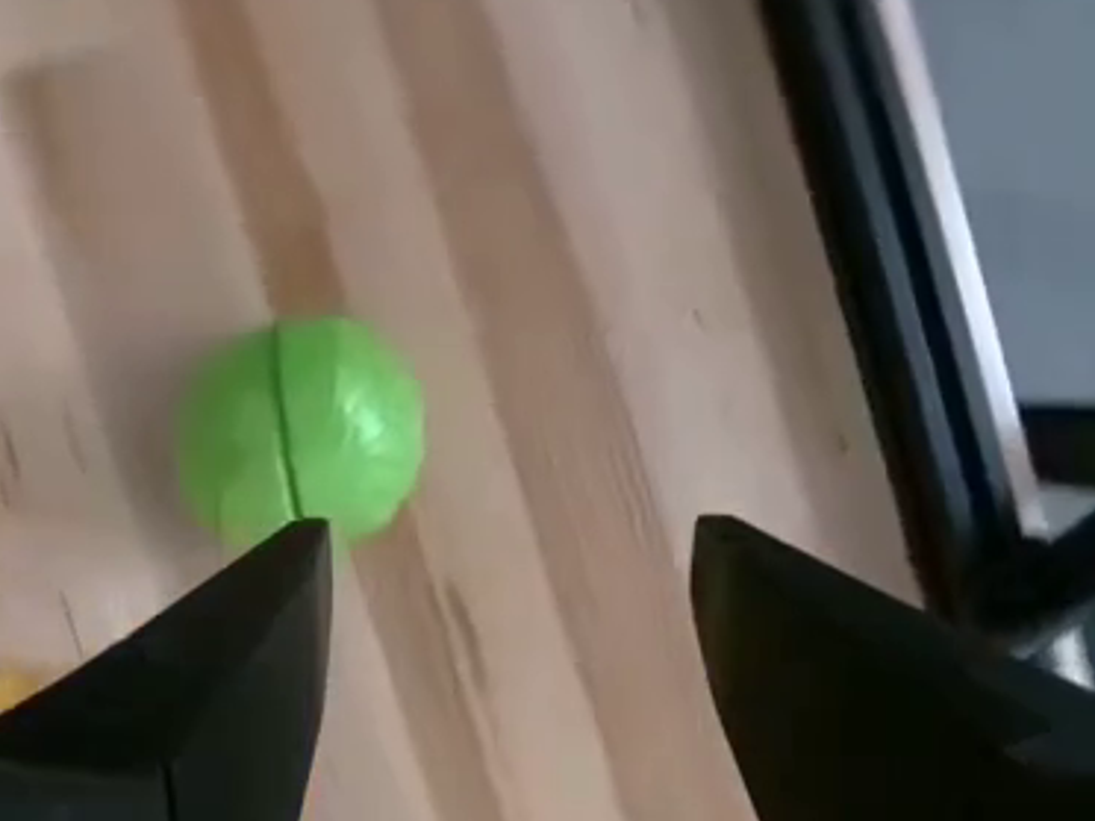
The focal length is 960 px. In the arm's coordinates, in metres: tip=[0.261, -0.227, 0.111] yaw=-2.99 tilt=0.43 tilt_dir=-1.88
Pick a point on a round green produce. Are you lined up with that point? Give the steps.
Round green produce: pixel (301, 410)
Going straight down, the gripper lands at: (394, 492)
Offset right in the picture ≈ -0.020 m
Offset up in the picture ≈ 0.017 m
Picture right, in the arm's axes = (cos(yaw), sin(yaw)) = (cos(-2.99), sin(-2.99)) = (-0.989, -0.151)
Picture up, in the arm's axes = (-sin(yaw), cos(yaw)) = (0.151, -0.989)
Move = offset right * picture right + offset up * picture up = -0.020 * (-0.989, -0.151) + 0.017 * (0.151, -0.989) = (0.022, -0.014) m
New position = tip + move = (0.261, -0.227) + (0.022, -0.014) = (0.283, -0.241) m
Length of the move = sqrt(0.022^2 + (-0.014)^2) = 0.026 m
Lined up (within 0.02 m)? 0.026 >= 0.02, so no
